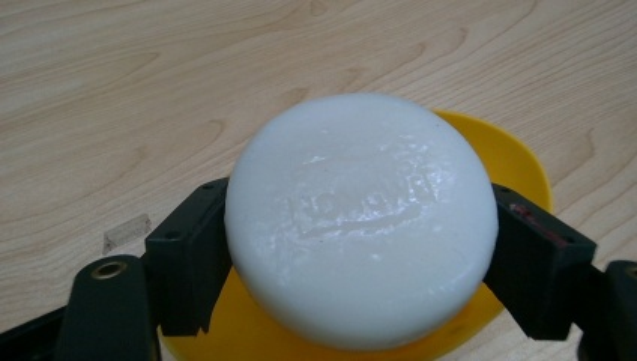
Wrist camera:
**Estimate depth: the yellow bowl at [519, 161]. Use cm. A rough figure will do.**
I'd say 11 cm.

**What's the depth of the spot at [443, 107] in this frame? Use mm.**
It's roughly 187 mm from the lens.

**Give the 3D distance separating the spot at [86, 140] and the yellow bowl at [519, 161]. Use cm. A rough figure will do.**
I get 20 cm.

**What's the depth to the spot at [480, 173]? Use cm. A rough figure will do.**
8 cm, roughly.

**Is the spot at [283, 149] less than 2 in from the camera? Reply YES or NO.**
NO

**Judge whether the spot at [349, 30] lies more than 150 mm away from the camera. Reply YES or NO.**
YES

